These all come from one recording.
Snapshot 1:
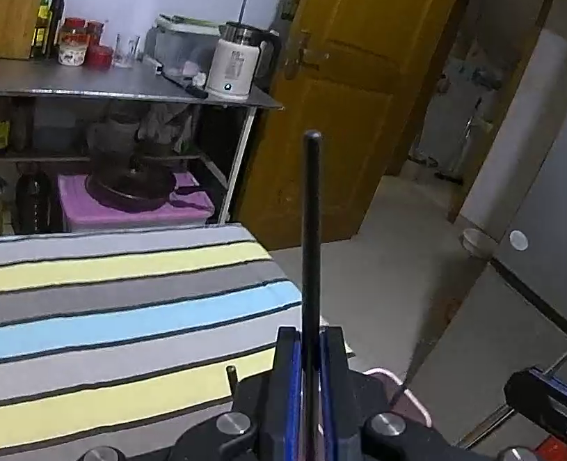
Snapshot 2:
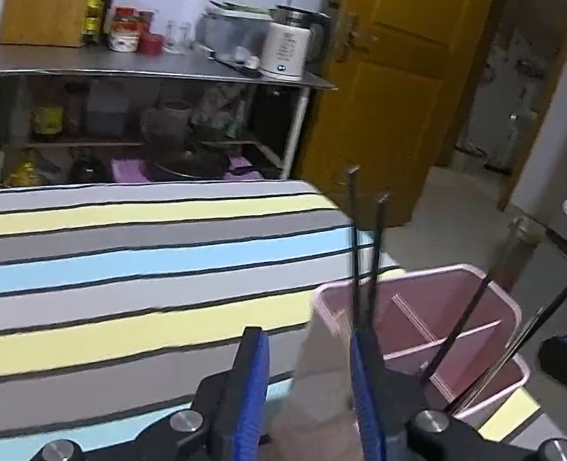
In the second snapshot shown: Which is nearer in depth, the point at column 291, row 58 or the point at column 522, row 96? the point at column 291, row 58
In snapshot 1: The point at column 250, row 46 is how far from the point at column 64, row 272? 1.00m
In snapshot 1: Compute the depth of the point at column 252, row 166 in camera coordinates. 1.66m
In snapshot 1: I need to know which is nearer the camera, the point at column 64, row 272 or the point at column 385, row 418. the point at column 385, row 418
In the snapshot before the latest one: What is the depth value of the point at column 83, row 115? 1.41m
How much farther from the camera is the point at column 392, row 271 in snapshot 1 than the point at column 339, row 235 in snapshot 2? 1.59m
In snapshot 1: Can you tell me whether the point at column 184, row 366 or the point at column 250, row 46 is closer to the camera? the point at column 184, row 366
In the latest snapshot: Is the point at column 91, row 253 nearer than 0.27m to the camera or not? no
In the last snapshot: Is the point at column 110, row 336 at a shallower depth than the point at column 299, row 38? yes
